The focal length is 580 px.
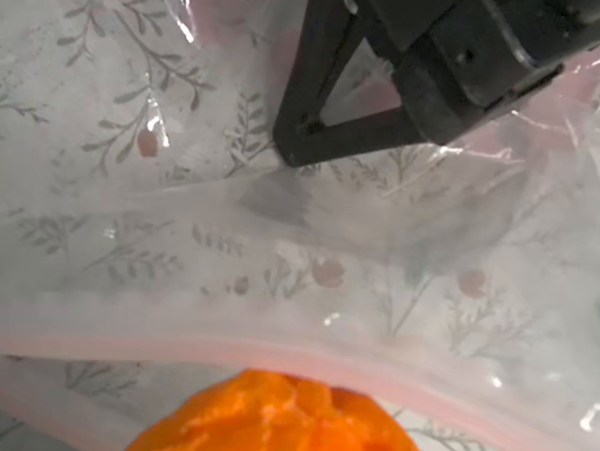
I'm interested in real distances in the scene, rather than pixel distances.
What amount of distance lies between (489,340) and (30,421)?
164 mm

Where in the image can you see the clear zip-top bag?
(241,255)

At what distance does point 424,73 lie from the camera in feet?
0.449

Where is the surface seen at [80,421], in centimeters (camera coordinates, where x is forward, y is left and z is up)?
(18.3, 7.2, -6.0)

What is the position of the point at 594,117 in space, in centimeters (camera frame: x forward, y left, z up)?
(26.0, -12.4, 4.2)

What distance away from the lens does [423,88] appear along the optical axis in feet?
0.452

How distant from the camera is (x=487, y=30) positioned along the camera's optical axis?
123 millimetres

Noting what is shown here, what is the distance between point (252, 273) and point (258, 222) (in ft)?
0.060

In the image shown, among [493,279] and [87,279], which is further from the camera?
[493,279]

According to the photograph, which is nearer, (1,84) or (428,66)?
(428,66)

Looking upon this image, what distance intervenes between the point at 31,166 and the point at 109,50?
0.051 m

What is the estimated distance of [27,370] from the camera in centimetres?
18.3

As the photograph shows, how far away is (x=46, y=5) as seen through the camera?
0.219 meters

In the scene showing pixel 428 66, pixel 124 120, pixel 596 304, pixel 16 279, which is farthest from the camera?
pixel 596 304

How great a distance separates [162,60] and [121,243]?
0.069m

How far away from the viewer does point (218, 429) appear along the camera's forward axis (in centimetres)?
8.1

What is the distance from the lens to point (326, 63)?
192 millimetres

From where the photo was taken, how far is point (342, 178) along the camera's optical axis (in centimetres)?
22.7
